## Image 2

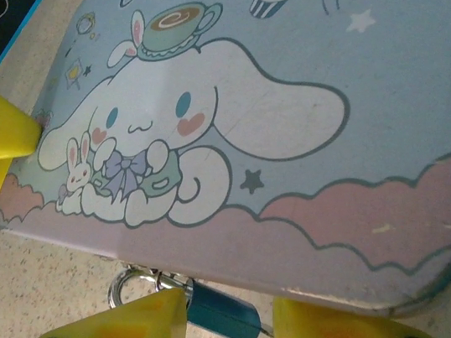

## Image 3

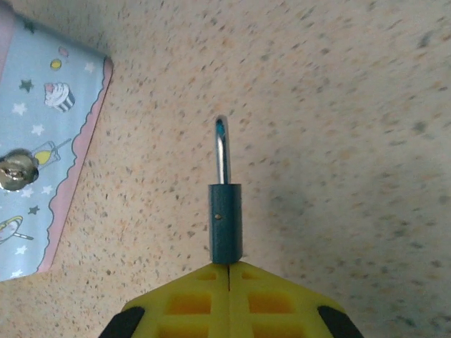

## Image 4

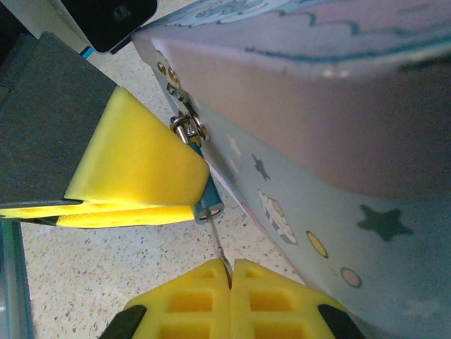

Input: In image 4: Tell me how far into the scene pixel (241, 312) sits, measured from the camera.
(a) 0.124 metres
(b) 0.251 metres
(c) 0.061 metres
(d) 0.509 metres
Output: (c)
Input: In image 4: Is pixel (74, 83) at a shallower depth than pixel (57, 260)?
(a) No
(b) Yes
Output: (b)
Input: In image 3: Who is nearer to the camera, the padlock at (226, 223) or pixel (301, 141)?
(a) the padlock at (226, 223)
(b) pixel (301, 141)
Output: (a)
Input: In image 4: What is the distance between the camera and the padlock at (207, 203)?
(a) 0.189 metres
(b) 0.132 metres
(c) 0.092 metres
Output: (c)
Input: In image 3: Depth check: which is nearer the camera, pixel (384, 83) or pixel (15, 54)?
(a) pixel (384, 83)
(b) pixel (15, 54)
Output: (a)
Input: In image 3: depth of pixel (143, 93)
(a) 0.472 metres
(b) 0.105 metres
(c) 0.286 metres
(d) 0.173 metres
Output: (d)
